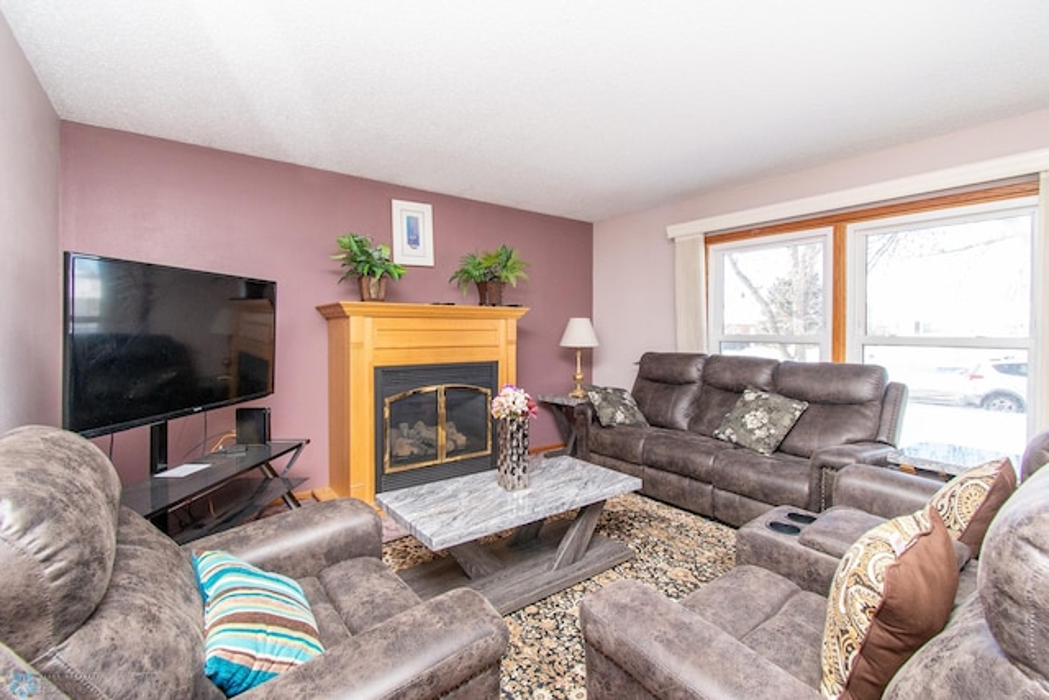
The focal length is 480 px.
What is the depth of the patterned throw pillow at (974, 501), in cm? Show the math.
Opposite edges: (1006, 457), (958, 542)
Real span: about 27.0 cm
Span in the image = sqrt((1006 - 958)^2 + (542 - 457)^2) = 98 px
Depth = focal length * real span / span in the image = 480 * 27.0 / 98 = 132.2 cm
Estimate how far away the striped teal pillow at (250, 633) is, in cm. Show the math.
Opposite edges: (228, 552), (228, 697)
Real span: about 31.8 cm
Span in the image = 697 - 552 = 145 px
Depth = focal length * real span / span in the image = 480 * 31.8 / 145 = 105.3 cm
